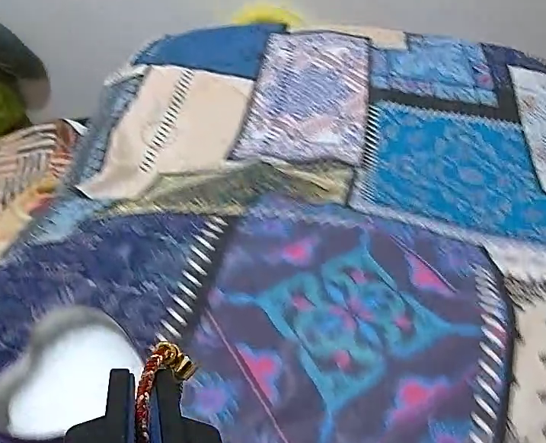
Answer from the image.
**Question:** In this picture, how far from the camera is point x=336, y=422 (mm)? Just the number.
**Answer:** 234

**Question:** Who is nearer to the camera, point x=428, y=210 or the heart box at x=63, y=383?
**Answer:** heart box at x=63, y=383

**Question:** Point x=334, y=225 vs point x=513, y=186: is the first one farther from the camera? Answer yes or no.
**Answer:** no

**Question:** What's the z-distance of point x=72, y=15 from the camera (mm)? Just the number.
**Answer:** 1430

**Question:** Is point x=49, y=229 further back in the scene than point x=263, y=371? Answer yes or no.
**Answer:** yes

**Question:** Find the real distance, not the image one, between point x=334, y=225 and the heart box at x=63, y=383. Use mm. Just the number.
**Answer:** 213

**Question:** How much distance lies between point x=72, y=15 and point x=49, y=229, point to point (mm)? Just the number.
**Answer:** 1343

